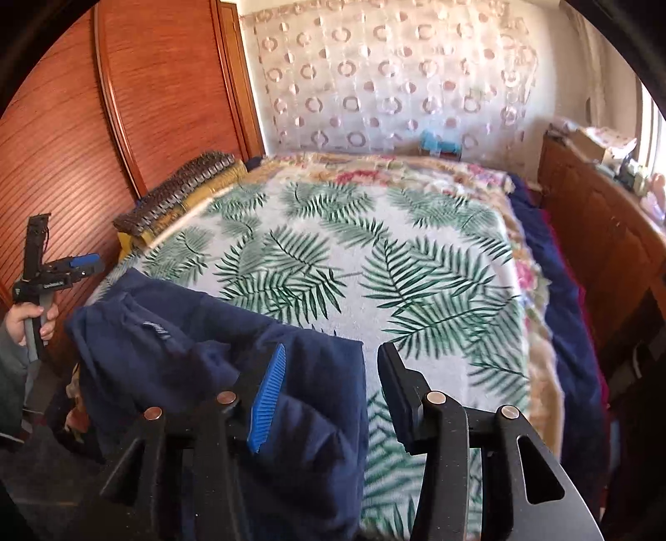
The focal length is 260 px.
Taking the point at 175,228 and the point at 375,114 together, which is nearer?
the point at 175,228

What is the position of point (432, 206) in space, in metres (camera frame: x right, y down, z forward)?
(0.162, -0.129, 0.383)

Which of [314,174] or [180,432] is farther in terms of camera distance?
[314,174]

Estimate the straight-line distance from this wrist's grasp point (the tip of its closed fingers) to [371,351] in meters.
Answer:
0.10

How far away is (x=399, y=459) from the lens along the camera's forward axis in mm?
158

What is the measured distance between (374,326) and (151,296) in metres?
0.28

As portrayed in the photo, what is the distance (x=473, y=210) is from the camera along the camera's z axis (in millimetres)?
368

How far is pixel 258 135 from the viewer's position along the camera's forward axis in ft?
6.85

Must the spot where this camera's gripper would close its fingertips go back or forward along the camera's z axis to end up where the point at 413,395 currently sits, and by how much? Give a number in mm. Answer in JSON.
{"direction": "back", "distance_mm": 50}

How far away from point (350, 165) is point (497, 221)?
1086 mm

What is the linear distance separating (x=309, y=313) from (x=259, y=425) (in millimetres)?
194

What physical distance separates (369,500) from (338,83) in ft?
7.35

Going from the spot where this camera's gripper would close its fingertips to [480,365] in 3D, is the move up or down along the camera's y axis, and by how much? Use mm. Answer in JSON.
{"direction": "down", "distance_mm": 31}

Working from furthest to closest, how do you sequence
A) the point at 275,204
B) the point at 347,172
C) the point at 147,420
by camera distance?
the point at 347,172 > the point at 275,204 > the point at 147,420

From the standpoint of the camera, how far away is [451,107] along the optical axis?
1.44 meters

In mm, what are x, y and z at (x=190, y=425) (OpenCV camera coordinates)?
(-43, 42, 65)

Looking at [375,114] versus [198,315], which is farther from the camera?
[375,114]

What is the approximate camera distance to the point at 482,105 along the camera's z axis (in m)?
1.30

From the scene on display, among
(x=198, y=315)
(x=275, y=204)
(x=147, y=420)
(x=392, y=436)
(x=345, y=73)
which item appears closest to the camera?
(x=147, y=420)

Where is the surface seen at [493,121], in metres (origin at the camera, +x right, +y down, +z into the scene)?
(1.167, -1.185, 1.337)

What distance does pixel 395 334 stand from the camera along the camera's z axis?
0.770 ft

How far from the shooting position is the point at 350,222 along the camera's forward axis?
1.219 feet

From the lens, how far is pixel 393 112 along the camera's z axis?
1.63 meters

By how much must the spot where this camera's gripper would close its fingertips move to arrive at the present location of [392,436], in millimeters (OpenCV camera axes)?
(45, 75, 43)

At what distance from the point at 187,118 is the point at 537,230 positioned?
1513 mm

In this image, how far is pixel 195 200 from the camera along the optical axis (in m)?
0.48

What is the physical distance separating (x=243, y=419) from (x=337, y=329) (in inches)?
7.14
